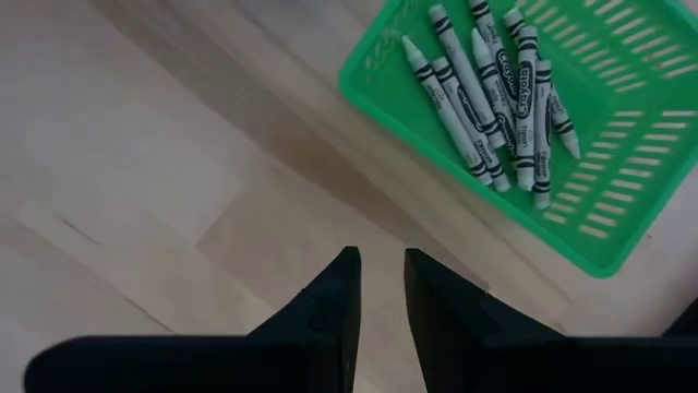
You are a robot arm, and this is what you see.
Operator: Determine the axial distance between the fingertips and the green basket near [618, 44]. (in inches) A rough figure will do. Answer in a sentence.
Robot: In the gripper's forward direction, the gap from the tips to the green basket measures 4 inches.
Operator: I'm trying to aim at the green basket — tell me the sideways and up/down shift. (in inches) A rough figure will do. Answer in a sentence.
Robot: To center the green basket on the tool axis, the gripper moves 5 inches to the right and 3 inches up.
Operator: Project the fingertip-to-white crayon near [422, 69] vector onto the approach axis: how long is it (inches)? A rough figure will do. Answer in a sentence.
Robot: To be level with the white crayon near [422, 69], the gripper must still advance 4 inches.
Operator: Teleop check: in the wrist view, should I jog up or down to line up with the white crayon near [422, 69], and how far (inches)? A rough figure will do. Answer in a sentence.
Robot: In the wrist view, the vertical jog that puts the tool tip in line with the white crayon near [422, 69] is 2 inches up.
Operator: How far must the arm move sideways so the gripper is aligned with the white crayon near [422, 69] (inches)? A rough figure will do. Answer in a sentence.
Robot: Laterally, the white crayon near [422, 69] lies away from the gripper tips by 1 inch to the right.
